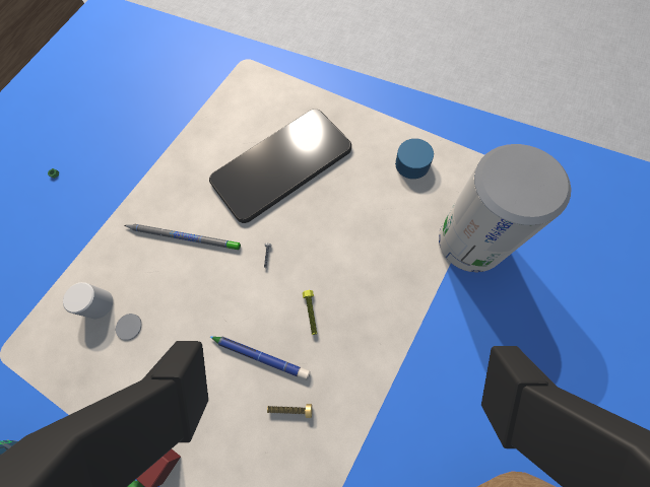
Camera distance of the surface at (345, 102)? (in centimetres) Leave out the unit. 44.4
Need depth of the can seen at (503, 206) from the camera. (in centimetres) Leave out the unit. 25.1
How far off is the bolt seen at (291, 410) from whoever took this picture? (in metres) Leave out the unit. 0.318
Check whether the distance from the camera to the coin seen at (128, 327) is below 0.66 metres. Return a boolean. true
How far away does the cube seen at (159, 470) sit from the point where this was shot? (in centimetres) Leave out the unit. 29.3
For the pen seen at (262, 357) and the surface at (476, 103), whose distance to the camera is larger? surface at (476, 103)
